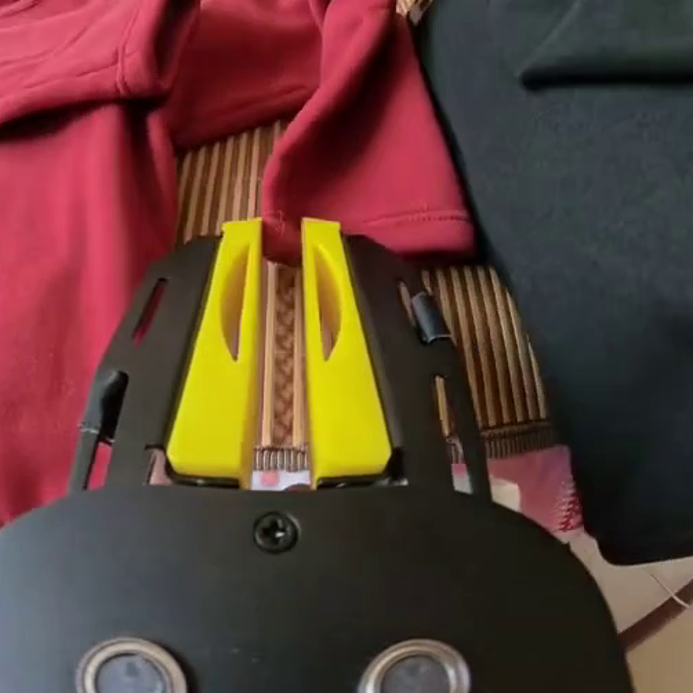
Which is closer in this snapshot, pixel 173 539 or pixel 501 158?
pixel 173 539

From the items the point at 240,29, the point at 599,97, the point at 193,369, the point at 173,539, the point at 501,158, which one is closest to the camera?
the point at 173,539

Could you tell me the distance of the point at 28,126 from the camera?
0.168 m

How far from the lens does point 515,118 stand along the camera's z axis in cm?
13.0

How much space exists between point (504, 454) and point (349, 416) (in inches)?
6.21

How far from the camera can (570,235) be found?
12.3 centimetres

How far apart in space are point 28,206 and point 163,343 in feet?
0.598

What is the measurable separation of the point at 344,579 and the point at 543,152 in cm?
14.4

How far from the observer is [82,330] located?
16.2 cm

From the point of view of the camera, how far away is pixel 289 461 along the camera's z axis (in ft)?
0.595

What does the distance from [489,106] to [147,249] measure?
0.596 ft

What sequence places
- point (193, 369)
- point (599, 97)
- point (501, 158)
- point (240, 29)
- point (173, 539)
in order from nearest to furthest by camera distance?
point (173, 539) < point (193, 369) < point (599, 97) < point (501, 158) < point (240, 29)

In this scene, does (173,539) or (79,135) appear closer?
(173,539)

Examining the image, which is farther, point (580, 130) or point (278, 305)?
point (278, 305)

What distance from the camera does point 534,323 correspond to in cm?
14.8

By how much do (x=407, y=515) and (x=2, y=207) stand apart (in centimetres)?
25.1

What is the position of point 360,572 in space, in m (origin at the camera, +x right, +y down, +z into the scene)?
(0.003, 0.032, 0.052)

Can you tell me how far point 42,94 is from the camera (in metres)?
0.153

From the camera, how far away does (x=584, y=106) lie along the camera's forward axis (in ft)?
0.348

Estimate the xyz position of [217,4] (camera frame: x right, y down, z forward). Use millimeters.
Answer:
(-80, -224, 176)

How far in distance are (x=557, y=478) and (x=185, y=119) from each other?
314mm

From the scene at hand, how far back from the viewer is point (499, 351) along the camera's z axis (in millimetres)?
210

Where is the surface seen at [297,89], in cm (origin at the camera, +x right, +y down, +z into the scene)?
(-2.9, -17.2, 21.9)
